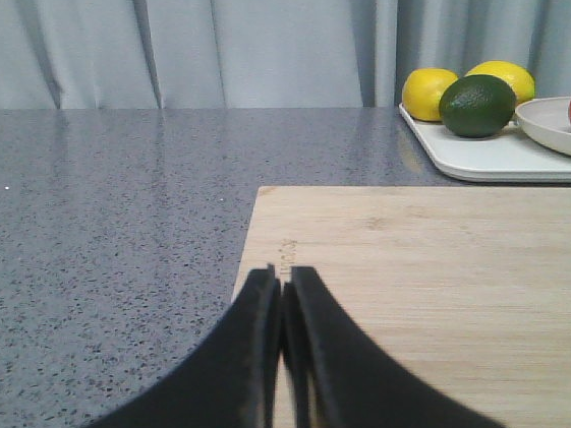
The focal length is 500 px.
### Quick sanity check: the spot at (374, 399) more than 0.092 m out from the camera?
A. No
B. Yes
A

